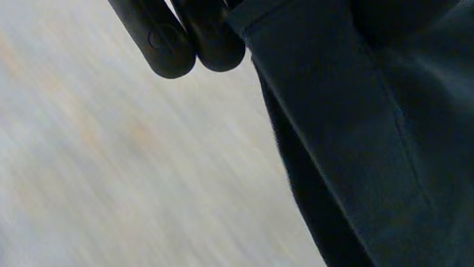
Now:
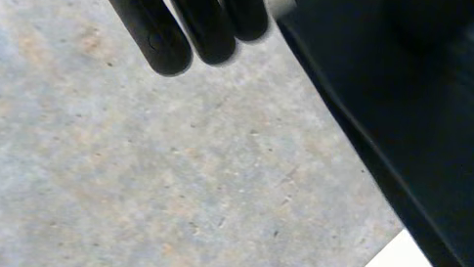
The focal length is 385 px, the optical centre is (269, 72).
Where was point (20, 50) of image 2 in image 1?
[72, 129]
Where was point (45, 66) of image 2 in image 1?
[92, 145]
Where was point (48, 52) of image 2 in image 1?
[95, 133]
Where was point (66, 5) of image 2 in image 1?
[116, 92]
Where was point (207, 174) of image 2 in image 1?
[222, 257]
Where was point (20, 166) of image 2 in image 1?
[59, 235]
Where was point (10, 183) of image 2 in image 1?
[49, 250]
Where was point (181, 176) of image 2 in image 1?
[198, 257]
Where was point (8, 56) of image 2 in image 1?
[61, 134]
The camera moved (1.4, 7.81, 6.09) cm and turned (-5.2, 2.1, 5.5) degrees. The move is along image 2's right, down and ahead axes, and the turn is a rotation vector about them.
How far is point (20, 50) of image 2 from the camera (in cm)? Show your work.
In image 1: (72, 129)
Lens distortion: small
Without the rotation = (72, 129) rotated by (5.2, -2.1, -5.5) degrees = (61, 114)
Shift in y = 114 − 50 = 64 px
Pixels from centre = 114 − 72 = 42 px
Depth = (focal length × move down − pixels from centre × move ahead) ÷ shift = (385 × 7.81 − 42 × 6.09) ÷ 64 = (3006.85 − 255.78) ÷ 64 = 2751.07 ÷ 64 = 43.0 cm
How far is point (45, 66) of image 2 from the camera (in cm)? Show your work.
In image 1: (92, 145)
Lens distortion: small
Without the rotation = (92, 145) rotated by (5.2, -2.1, -5.5) degrees = (84, 128)
Shift in y = 128 − 66 = 62 px
Pixels from centre = 128 − 72 = 56 px
Depth = (focal length × move down − pixels from centre × move ahead) ÷ shift = (385 × 7.81 − 56 × 6.09) ÷ 62 = (3006.85 − 341.04) ÷ 62 = 2665.81 ÷ 62 = 43.0 cm
